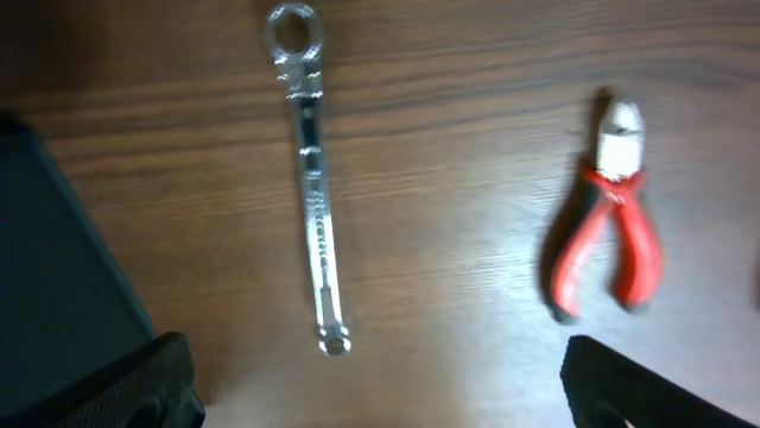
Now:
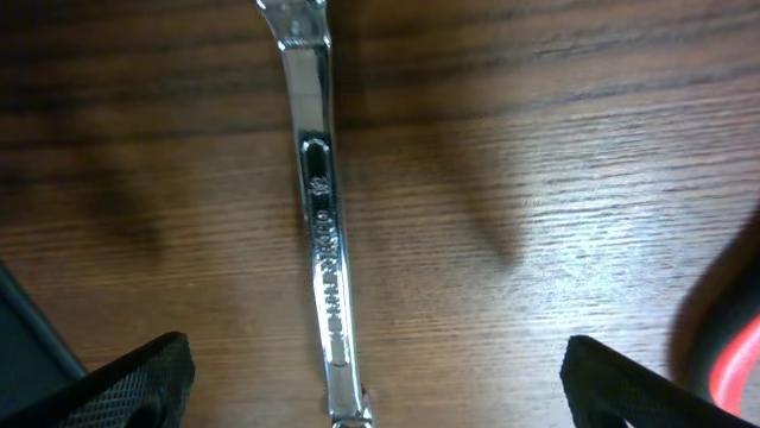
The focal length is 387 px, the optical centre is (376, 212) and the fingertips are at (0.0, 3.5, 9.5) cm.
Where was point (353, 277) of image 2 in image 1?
[333, 233]
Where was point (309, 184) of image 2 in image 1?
[306, 173]
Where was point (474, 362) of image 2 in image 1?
[416, 292]
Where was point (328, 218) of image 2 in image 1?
[318, 194]
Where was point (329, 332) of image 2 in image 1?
[320, 268]
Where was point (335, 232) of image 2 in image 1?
[323, 203]
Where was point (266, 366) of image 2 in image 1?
[274, 301]
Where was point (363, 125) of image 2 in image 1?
[339, 137]
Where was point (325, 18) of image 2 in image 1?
[320, 82]
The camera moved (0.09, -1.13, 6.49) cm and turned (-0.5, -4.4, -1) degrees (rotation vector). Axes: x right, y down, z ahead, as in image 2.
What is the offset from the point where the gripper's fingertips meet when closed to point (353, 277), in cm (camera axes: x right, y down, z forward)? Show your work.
Match in image 1: (333, 233)
Lens distortion: small
Without the rotation = (333, 233) rotated by (0.5, 4.4, 1) degrees = (363, 229)
Disparity in y = 229 - 277 = -48 px
Pixels from centre = 229 - 212 = 17 px
Depth = (focal length · move down - pixels from centre · move ahead) / disparity = (387 · (-1.13) - 17 · 6.49) / (-48) = (-437.31 - 110.33) / (-48) = -547.64 / (-48) = 11.4 cm
Right of the camera = (x - centre x) · depth / focal length = (353 - 376) · 11.4 / 387 = -0.7 cm
Down from the camera = (y - centre y) · depth / focal length = (277 - 212) · 11.4 / 387 = 1.9 cm
From the fingertips = (right, down, depth) - fingertips = (-0.7, 1.9, 11.4) - (0.0, 3.5, 9.5) = (-0.7, -1.6, 1.9) cm
If I closed now, would that point be between the fingertips? no
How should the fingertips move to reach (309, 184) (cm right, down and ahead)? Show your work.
Match in image 1: (306, 173)
Lens distortion: small
Without the rotation = (306, 173) rotated by (0.5, 4.4, 1) degrees = (337, 169)
Disparity in x = 337 - 309 = 28 px
Pixels from centre = 337 - 376 = -39 px
Depth = (focal length · move right - pixels from centre · move ahead) / disparity = (387 · 0.09 - (-39) · 6.49) / 28 = (34.83 - (-253.11)) / 28 = 287.94 / 28 = 10.3 cm
Right of the camera = (x - centre x) · depth / focal length = (309 - 376) · 10.3 / 387 = -1.8 cm
Down from the camera = (y - centre y) · depth / focal length = (184 - 212) · 10.3 / 387 = -0.7 cm
From the fingertips = (right, down, depth) - fingertips = (-1.8, -0.7, 10.3) - (0.0, 3.5, 9.5) = (-1.8, -4.2, 0.8) cm
If I closed now, would that point be between the fingertips? no
